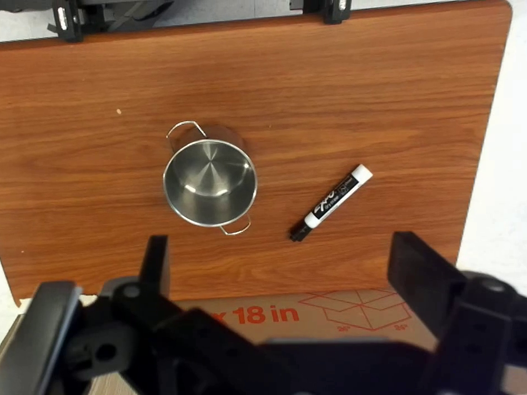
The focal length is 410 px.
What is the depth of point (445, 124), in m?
0.45
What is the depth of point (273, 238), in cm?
51.7
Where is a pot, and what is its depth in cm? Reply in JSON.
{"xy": [210, 183], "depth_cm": 47.7}
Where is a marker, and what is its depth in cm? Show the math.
Location: (331, 203)
Endpoints: (290, 239), (367, 168)
Span in pixels = √((367 - 290)² + (239 - 168)²) = 105 px
True span ≈ 12.5 cm
Depth = focal length × true span / span in pixels = 410 × 12.5 / 105 = 48.8 cm
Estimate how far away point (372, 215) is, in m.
0.50
